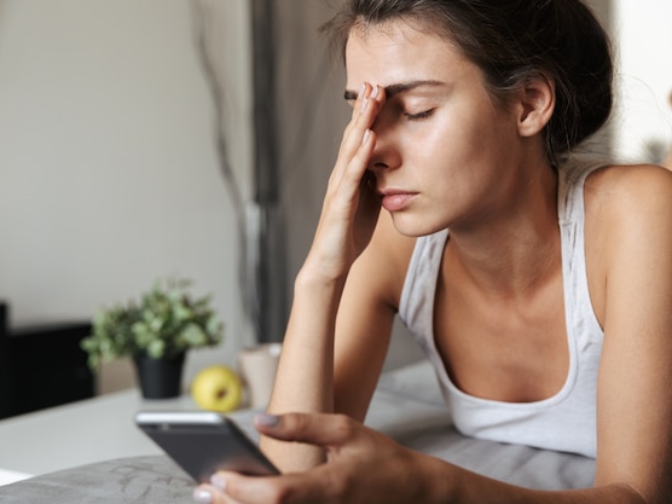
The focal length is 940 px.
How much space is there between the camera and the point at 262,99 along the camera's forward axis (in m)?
3.99

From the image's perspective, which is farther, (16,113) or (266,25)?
(266,25)

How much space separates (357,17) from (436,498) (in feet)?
2.14

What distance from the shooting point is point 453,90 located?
1118mm

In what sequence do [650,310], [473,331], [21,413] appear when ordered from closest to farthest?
[650,310] → [473,331] → [21,413]

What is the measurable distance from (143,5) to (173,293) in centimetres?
187

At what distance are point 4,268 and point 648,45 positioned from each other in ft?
7.42

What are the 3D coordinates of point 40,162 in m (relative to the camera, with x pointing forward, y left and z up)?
(3.16, 1.00, 0.30)

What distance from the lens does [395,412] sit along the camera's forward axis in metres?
1.52

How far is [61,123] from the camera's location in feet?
10.6

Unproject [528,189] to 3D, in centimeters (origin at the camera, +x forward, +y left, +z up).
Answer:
(127, -26, 8)

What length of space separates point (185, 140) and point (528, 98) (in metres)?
2.72

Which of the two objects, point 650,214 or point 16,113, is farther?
point 16,113

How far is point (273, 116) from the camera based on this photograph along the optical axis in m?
3.98

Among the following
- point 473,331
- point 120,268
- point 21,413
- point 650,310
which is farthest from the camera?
point 120,268

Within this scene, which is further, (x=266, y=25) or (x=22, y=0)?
(x=266, y=25)

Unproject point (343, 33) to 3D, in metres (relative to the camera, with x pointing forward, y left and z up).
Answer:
(1.29, -0.01, 0.30)

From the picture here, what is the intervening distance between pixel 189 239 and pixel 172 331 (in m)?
1.84

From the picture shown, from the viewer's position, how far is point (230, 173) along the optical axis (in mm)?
4018

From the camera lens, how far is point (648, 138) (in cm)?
312

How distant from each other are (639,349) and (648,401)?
0.06 meters

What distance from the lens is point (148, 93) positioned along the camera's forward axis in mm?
3609

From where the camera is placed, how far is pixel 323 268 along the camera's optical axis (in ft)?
3.83
